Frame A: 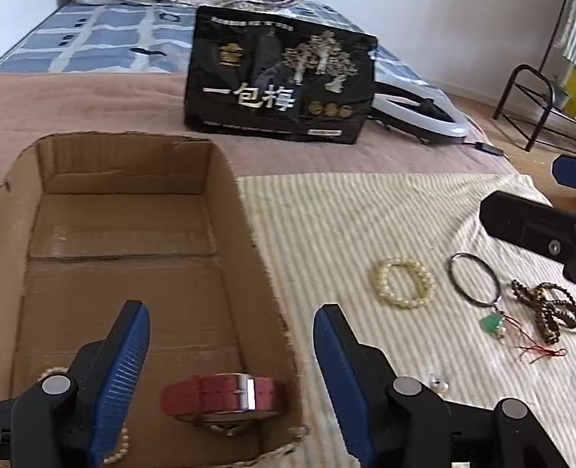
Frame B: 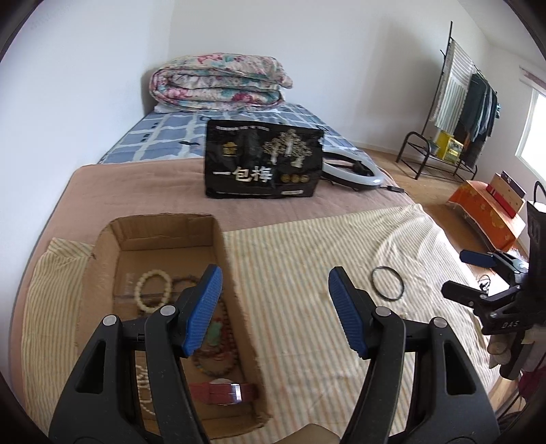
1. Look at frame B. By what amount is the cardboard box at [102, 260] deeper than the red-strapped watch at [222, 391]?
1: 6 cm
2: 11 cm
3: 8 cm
3: 8 cm
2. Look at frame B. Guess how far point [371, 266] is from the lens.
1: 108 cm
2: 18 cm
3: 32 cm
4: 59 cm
3: 32 cm
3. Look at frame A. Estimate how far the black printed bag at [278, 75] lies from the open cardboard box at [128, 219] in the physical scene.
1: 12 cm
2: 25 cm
2: 25 cm
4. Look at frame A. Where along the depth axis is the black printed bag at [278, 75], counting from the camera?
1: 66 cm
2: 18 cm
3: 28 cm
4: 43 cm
4: 43 cm
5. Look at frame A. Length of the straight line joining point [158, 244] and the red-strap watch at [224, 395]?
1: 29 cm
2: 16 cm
2: 16 cm
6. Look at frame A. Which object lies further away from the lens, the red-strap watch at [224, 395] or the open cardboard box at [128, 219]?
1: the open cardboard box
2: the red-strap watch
1: the open cardboard box
